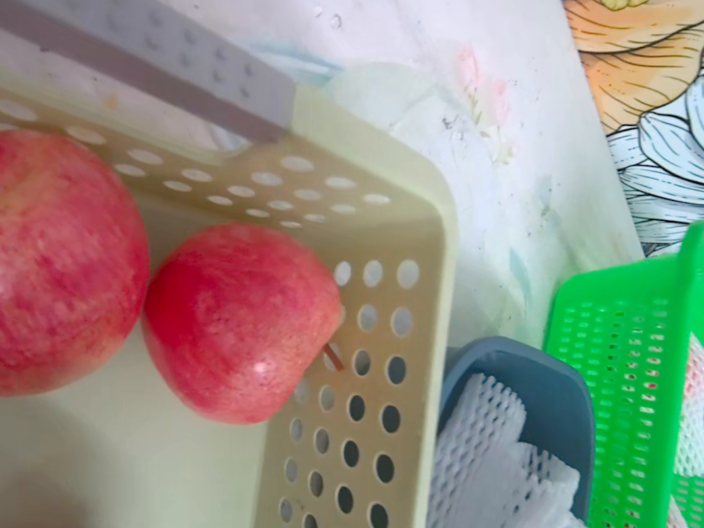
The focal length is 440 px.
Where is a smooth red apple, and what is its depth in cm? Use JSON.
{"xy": [243, 305], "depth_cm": 12.3}
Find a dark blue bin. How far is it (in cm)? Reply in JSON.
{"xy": [542, 380], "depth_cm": 25.0}
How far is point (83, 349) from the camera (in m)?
0.110
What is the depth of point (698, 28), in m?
0.359
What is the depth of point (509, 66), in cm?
31.3
